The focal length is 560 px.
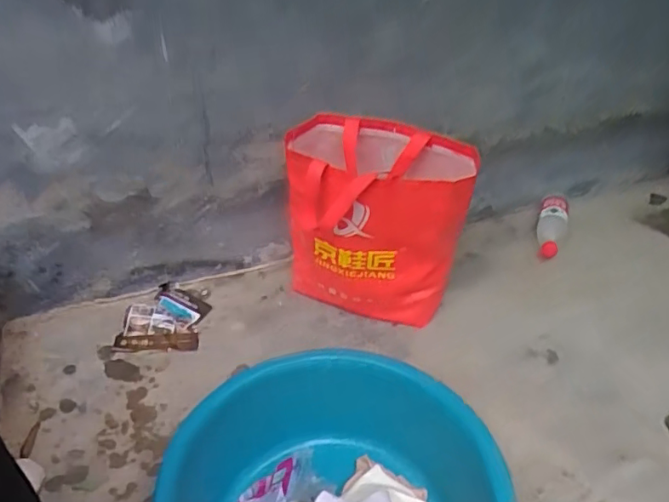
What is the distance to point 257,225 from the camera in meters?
1.068

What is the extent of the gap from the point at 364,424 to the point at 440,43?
70.9 cm

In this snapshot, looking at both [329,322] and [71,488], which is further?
[329,322]

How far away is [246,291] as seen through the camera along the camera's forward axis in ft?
3.480

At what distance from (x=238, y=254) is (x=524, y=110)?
0.681m

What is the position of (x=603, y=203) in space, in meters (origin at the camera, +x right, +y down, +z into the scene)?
(0.655, -0.115, 1.360)

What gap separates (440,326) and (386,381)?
31.0 centimetres

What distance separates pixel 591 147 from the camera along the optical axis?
1314mm

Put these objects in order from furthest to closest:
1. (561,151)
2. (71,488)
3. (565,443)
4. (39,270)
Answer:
(561,151) → (39,270) → (565,443) → (71,488)

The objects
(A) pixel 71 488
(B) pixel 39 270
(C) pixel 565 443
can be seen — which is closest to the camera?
(A) pixel 71 488

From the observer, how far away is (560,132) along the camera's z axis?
125.1 cm

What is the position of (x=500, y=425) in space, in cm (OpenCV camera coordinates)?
(25.1, 26.4, 84.1)

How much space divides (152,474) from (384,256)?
0.461 meters

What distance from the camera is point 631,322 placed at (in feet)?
3.339

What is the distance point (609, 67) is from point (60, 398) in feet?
4.013

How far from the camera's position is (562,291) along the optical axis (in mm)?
1085

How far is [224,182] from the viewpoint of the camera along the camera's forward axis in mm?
986

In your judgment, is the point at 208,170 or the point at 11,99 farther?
the point at 208,170

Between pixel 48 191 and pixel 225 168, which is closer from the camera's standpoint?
pixel 48 191

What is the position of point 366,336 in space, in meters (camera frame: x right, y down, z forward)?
(0.056, 0.149, 0.975)

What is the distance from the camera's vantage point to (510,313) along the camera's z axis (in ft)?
3.370

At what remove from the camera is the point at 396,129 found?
957 mm

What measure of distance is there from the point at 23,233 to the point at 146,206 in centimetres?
19.0
